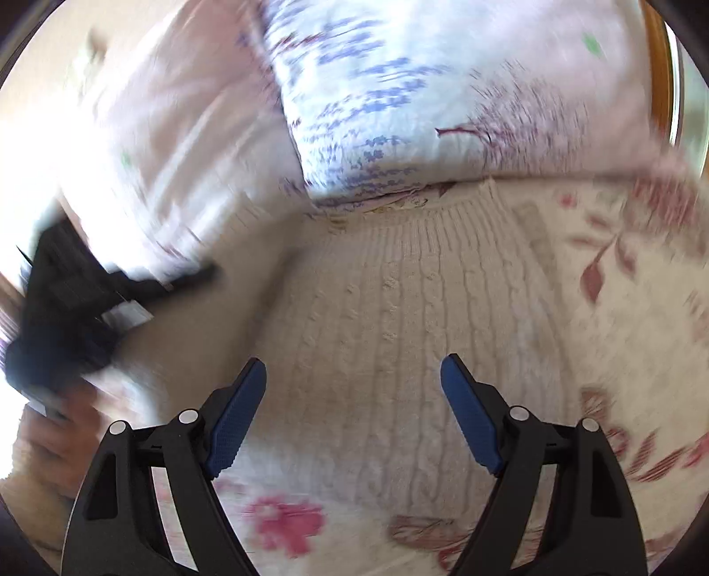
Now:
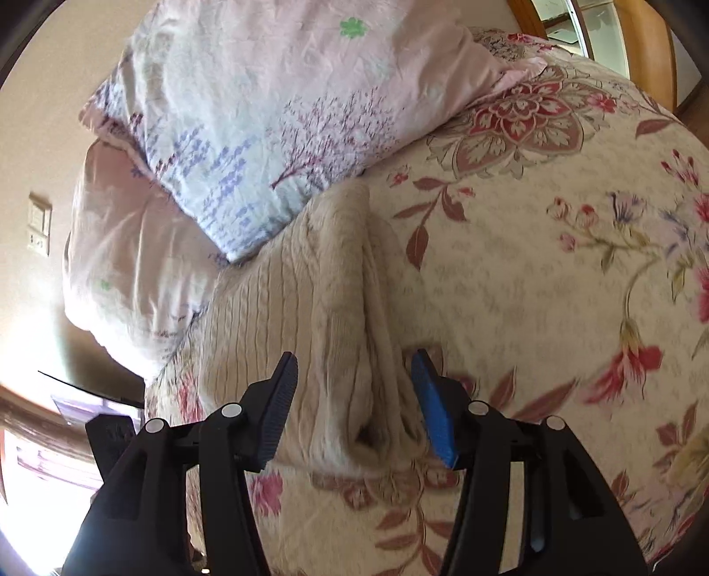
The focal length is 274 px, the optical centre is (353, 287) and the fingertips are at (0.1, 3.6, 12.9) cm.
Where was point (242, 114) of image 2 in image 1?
[449, 37]
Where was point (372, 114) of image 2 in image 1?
[580, 131]
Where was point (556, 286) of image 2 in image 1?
[690, 366]
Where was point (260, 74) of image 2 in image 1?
[492, 16]
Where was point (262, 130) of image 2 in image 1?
[465, 66]
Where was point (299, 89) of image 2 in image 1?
[526, 58]
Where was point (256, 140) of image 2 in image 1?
[452, 72]
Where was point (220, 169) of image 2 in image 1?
[380, 78]
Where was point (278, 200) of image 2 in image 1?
[435, 151]
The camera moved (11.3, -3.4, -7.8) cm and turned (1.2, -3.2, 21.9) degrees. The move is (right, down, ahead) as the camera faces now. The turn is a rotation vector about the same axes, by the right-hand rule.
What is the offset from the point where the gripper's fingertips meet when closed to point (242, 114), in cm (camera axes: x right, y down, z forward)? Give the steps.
Match in image 1: (449, 37)
Lens distortion: too large to triangulate
Estimated depth ≈ 21.0 cm
Right of the camera ≈ -10.8 cm
Down from the camera ≈ -16.8 cm
Offset = (right, down, depth) − fingertips = (-10.8, -16.8, 21.0) − (0.1, 3.6, 12.9) = (-10.9, -20.4, 8.1) cm
Between the fingers? no
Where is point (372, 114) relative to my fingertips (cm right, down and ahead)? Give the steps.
Match in image 1: (580, 131)
Lens distortion: too large to triangulate
Estimated depth ≈ 20.6 cm
Right of the camera ≈ 1.7 cm
Down from the camera ≈ -15.3 cm
Offset = (right, down, depth) − fingertips = (1.7, -15.3, 20.6) − (0.1, 3.6, 12.9) = (1.6, -18.9, 7.7) cm
Between the fingers? no
